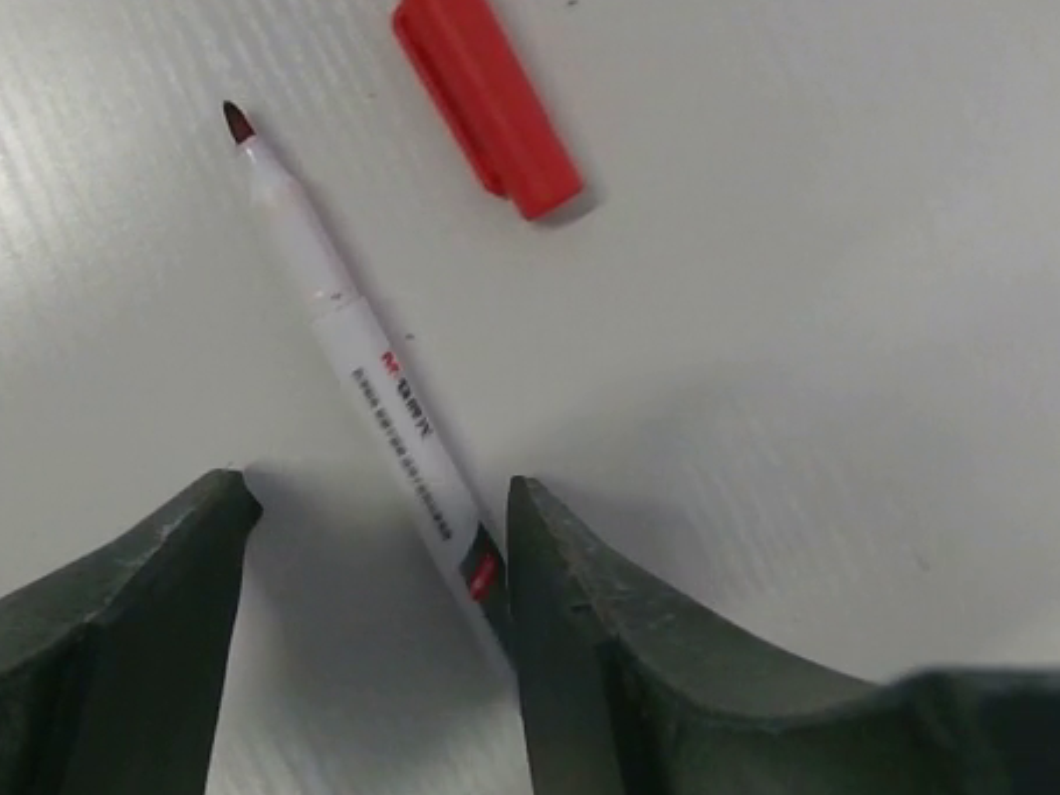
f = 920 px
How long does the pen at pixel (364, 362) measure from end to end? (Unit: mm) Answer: 98mm
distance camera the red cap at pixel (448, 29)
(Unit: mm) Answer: 134mm
